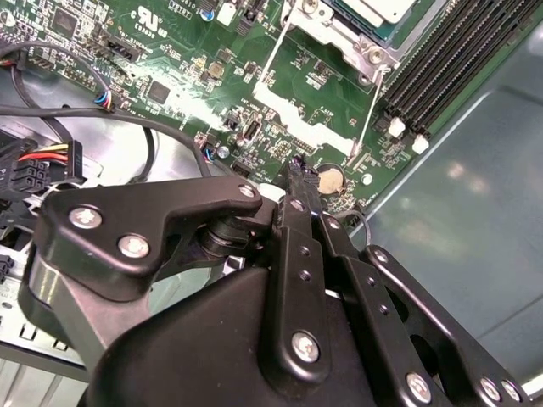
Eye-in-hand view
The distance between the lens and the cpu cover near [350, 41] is 18.3 cm.
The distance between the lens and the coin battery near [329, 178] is 22.9 cm.
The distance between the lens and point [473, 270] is 15.5 cm.
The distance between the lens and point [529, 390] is 11.1 cm.
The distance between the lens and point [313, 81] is 20.1 cm.
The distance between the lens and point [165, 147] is 23.5 cm.
